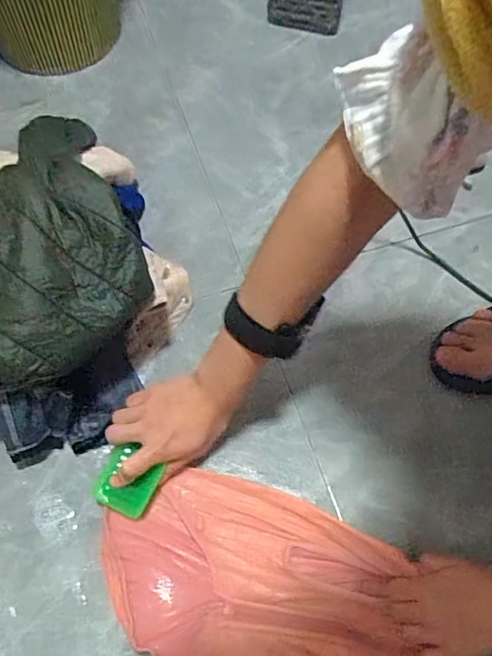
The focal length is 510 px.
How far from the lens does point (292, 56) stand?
87.5 centimetres

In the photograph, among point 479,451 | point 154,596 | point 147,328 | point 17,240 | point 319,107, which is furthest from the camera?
point 319,107

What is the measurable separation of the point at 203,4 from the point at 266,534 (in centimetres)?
85.8

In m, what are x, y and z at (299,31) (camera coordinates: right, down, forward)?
(0.078, -0.423, 0.896)

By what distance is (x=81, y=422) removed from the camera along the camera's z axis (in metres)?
0.551

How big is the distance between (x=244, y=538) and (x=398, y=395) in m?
0.235

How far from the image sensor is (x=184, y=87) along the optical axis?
85.4 cm

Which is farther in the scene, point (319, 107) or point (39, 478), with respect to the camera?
point (319, 107)

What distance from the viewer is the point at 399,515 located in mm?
506

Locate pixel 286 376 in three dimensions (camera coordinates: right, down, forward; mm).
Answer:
(46, 61, 587)

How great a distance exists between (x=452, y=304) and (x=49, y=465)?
0.500 meters

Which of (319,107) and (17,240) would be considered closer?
(17,240)

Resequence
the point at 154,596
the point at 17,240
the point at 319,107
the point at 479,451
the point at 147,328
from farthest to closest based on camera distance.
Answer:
1. the point at 319,107
2. the point at 147,328
3. the point at 479,451
4. the point at 17,240
5. the point at 154,596

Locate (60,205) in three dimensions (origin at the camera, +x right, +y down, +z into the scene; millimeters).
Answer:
(-172, -106, 509)

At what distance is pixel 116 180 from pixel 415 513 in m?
0.520

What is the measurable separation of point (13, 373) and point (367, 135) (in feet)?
1.149

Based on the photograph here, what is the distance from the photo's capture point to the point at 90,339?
497 millimetres

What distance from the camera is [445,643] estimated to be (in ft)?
1.321

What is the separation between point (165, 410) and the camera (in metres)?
0.500

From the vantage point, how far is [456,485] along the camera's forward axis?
52.6 cm

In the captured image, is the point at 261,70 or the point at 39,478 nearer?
the point at 39,478

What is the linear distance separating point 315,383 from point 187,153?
15.28 inches

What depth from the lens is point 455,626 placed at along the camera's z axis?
402mm
